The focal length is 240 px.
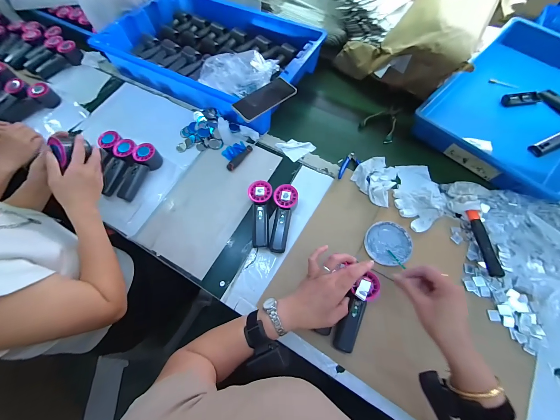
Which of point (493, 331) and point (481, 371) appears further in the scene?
point (493, 331)

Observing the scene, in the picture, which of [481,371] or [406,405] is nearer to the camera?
[481,371]

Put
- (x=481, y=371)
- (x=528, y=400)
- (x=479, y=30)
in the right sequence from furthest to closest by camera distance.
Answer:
(x=479, y=30)
(x=528, y=400)
(x=481, y=371)

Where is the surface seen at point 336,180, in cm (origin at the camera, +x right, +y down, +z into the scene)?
(14.7, -7.6, 62.0)

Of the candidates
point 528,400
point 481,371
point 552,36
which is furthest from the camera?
point 552,36

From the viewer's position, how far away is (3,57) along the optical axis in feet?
2.79

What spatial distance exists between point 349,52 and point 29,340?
0.99 metres

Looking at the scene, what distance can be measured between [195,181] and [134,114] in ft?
1.17

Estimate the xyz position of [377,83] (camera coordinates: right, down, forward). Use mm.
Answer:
(316, -410, 771)

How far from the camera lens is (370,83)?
78.3cm

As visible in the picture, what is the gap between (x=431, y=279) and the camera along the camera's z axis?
1.253 feet

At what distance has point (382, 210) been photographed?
58.5 centimetres

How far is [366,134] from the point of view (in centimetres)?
71.5

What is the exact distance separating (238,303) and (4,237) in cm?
40.7

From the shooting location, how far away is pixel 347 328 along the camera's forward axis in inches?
18.12

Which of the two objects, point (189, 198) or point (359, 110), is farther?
point (359, 110)

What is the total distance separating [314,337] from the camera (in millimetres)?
477

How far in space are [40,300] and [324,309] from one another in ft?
1.43

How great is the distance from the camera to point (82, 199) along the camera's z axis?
454 mm

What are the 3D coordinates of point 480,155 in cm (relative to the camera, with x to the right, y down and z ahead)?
(49.2, -13.5, 58.3)

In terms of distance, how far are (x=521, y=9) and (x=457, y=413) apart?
282.0 cm

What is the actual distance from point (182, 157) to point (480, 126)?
2.967ft

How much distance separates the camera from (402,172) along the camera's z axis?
0.64 meters
